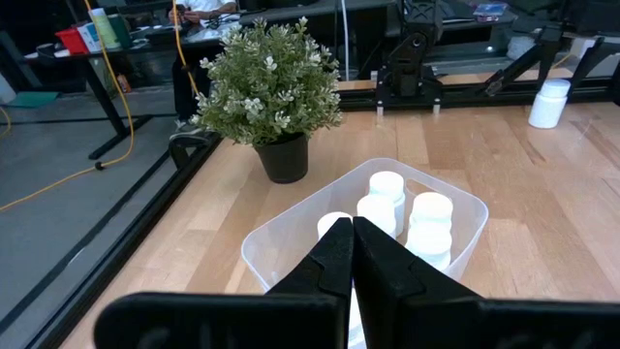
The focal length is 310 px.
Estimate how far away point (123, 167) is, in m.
2.223
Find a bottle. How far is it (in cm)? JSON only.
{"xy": [375, 206], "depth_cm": 30.8}
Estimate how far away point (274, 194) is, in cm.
46.1
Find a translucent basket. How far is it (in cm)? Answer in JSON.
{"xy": [278, 243], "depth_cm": 32.1}
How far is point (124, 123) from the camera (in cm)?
279.6
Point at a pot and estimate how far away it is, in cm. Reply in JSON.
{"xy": [283, 154], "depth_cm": 43.4}
